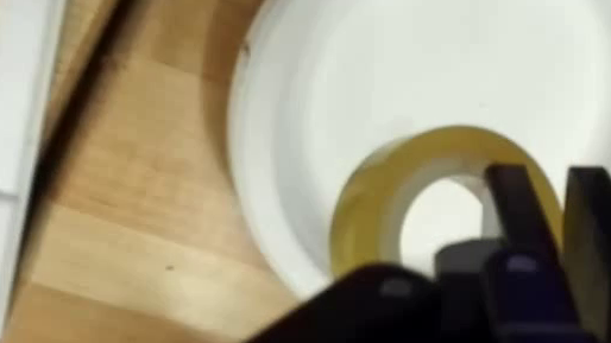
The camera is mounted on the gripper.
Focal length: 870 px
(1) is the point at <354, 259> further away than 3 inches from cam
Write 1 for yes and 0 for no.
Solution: 1
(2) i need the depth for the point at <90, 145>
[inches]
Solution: 10.4 inches
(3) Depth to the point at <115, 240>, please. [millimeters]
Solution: 279 millimeters
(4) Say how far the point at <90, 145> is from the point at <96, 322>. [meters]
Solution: 0.061 meters
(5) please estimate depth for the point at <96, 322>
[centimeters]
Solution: 28.9 centimeters
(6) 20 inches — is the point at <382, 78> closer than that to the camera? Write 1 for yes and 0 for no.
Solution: 1
